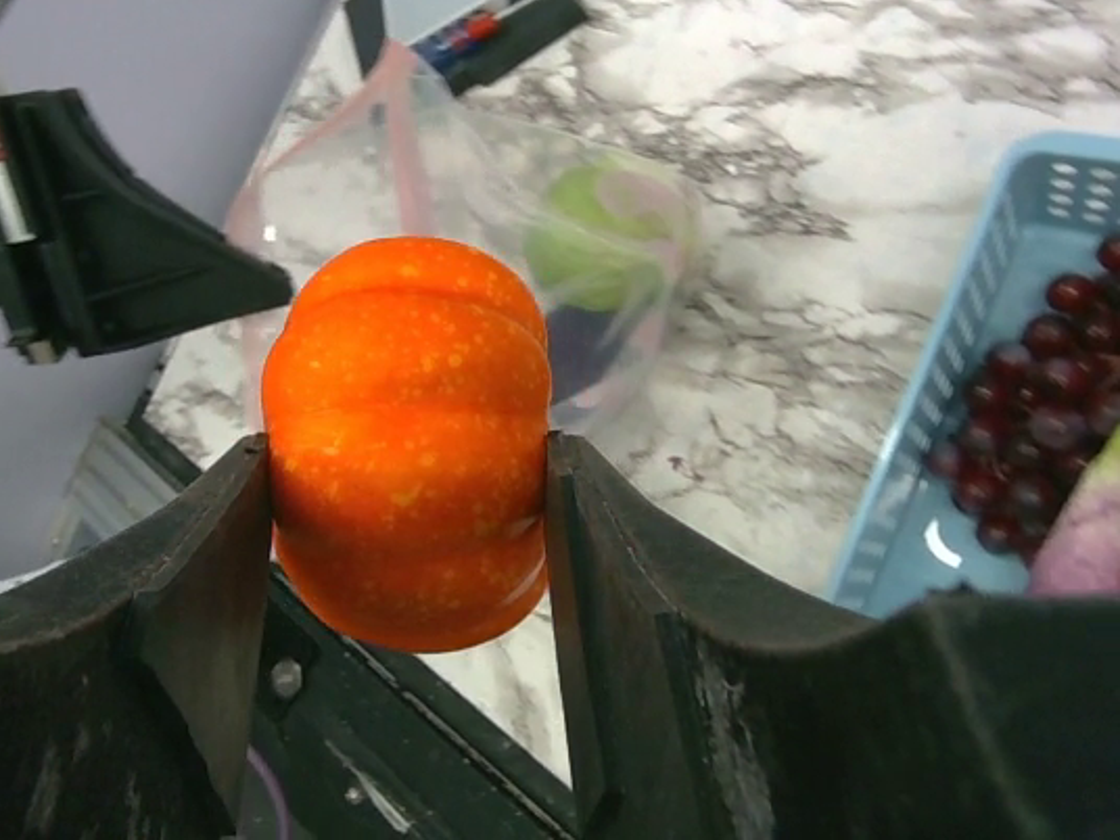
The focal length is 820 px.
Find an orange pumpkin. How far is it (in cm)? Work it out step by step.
Location: (406, 364)
Endpoints: (405, 239), (405, 650)
Apparent span = 650 − 239 = 411 px
True span ≈ 7.4 cm
Depth = focal length × true span / apparent span = 820 × 7.4 / 411 = 14.8 cm
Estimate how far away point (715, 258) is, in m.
0.534
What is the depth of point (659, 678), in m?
0.062
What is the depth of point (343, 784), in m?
0.593
